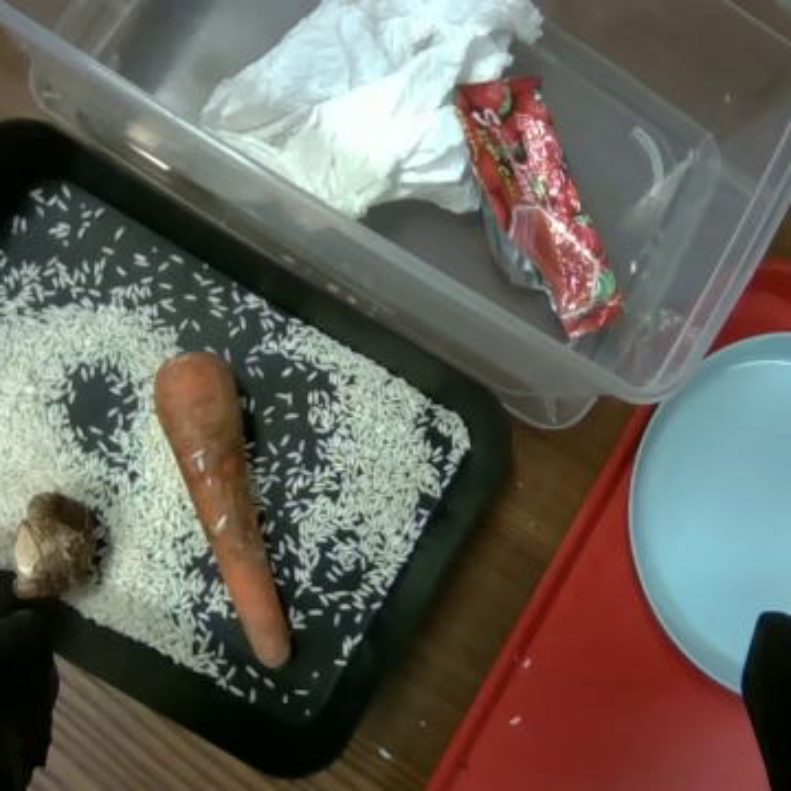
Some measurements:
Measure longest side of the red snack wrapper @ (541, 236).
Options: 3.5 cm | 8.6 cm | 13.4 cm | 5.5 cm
13.4 cm
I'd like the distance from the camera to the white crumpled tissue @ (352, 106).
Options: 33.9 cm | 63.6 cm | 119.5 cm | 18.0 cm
33.9 cm
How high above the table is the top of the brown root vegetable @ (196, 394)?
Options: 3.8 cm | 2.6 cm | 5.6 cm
3.8 cm
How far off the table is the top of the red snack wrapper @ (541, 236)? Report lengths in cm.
2.5 cm
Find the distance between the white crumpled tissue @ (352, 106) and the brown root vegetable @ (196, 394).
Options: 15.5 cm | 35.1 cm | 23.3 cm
15.5 cm
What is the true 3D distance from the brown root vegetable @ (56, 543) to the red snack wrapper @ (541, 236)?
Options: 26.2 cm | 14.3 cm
26.2 cm
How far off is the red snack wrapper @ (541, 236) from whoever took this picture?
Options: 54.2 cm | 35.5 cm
35.5 cm
